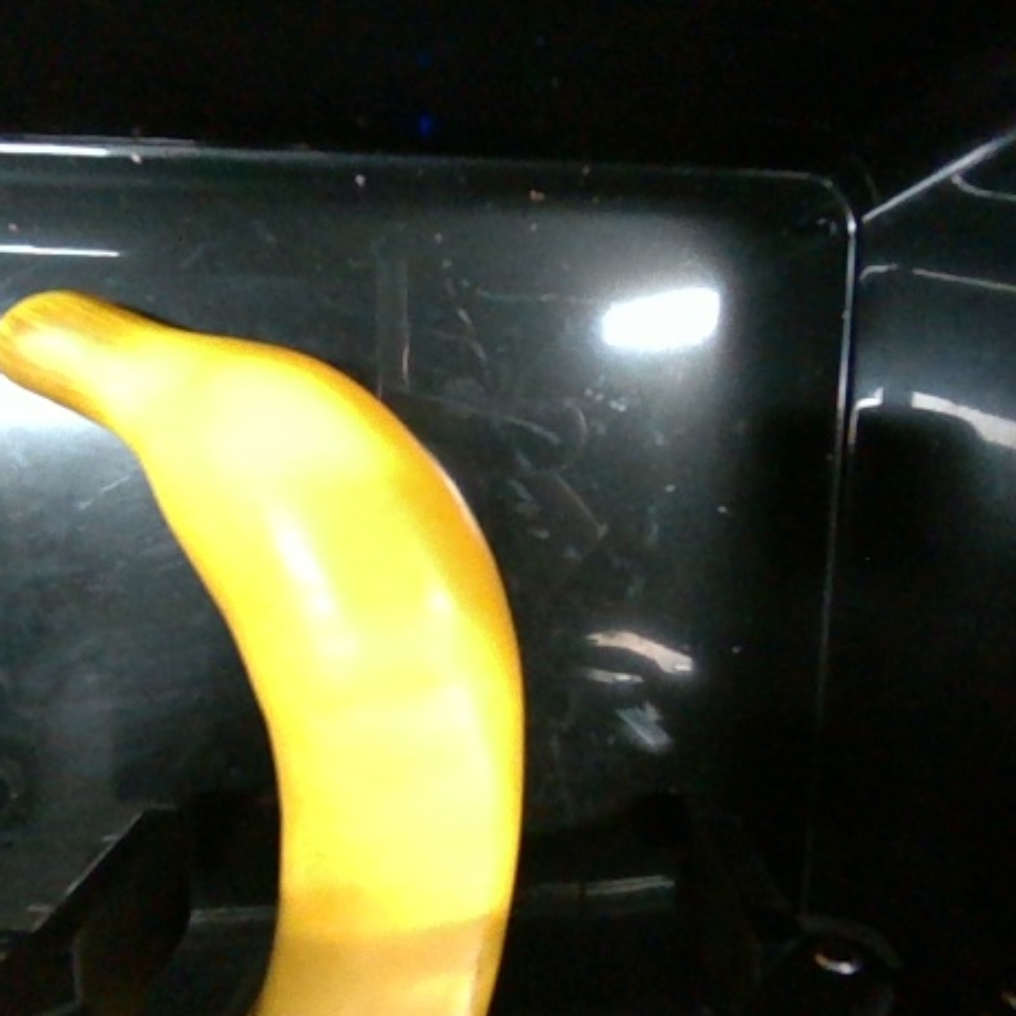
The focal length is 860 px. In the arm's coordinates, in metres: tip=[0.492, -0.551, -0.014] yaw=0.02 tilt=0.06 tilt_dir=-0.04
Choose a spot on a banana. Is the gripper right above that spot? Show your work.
Banana: at (337, 547)
Going straight down, the gripper lands at: (440, 865)
Offset right in the image ≈ -0.011 m
Offset up in the image ≈ 0.066 m
Image right, in the arm's axes = (cos(yaw), sin(yaw)) = (cos(0.02), sin(0.02)) = (1.000, 0.020)
Image up, in the arm's axes = (-sin(yaw), cos(yaw)) = (-0.020, 1.000)
Move = offset right * image right + offset up * image up = -0.011 * (1.000, 0.020) + 0.066 * (-0.020, 1.000) = (-0.012, 0.066) m
Goal = tip + move = (0.492, -0.551) + (-0.012, 0.066) = (0.480, -0.485) m
Distance to move = sqrt((-0.012)^2 + 0.066^2) = 0.067 m
Lined up (within 0.02 m)? 0.067 >= 0.02, so no
